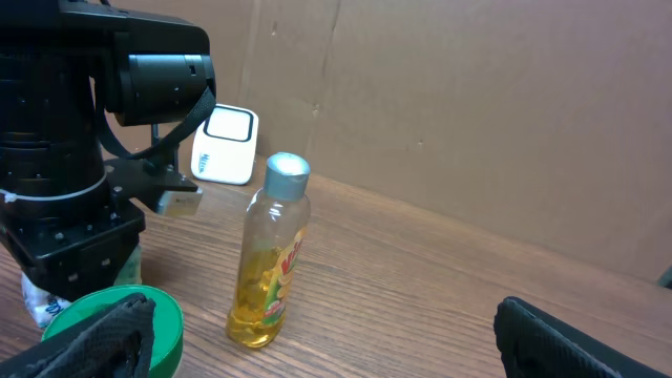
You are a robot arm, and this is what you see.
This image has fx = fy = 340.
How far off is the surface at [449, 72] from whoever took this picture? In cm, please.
It's about 54.0 centimetres away.
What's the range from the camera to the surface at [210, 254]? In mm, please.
Somewhere near 376 millimetres.
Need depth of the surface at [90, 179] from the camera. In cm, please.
Roughly 21.5 centimetres.
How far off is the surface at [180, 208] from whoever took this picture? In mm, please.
I'd estimate 294 millimetres.
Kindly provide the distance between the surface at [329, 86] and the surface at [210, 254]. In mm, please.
Close to 352 millimetres.
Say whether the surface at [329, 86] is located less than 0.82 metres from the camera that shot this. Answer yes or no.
Yes
